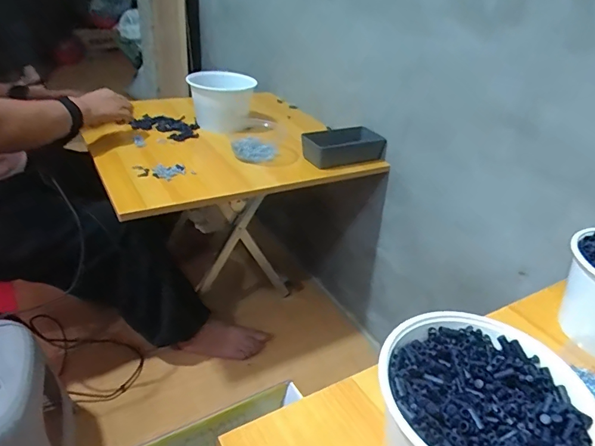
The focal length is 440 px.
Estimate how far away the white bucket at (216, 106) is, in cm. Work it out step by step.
Endpoints: (186, 81), (257, 82)
True size ≈ 17.9 cm
Size in the image = √((257 - 186)² + (82 - 81)²) = 71 px
Depth = focal length · true size / size in the image = 440 · 17.9 / 71 = 110.9 cm
